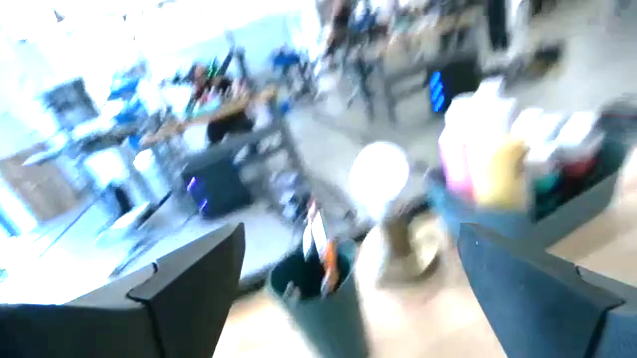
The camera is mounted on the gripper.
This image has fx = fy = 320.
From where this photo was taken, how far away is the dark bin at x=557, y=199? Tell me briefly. 0.35 m from the camera.
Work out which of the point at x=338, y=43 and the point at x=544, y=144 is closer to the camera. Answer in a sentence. It's the point at x=544, y=144.
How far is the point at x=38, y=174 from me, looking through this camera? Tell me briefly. Maybe 3.31 m.
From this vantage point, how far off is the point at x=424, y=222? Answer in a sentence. The depth is 0.47 m.
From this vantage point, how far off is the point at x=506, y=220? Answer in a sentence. Its depth is about 0.32 m.
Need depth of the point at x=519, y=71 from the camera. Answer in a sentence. That's 3.57 m.
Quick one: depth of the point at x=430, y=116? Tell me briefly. About 3.48 m from the camera.
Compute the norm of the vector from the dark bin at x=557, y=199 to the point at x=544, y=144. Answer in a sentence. They're about 0.06 m apart.
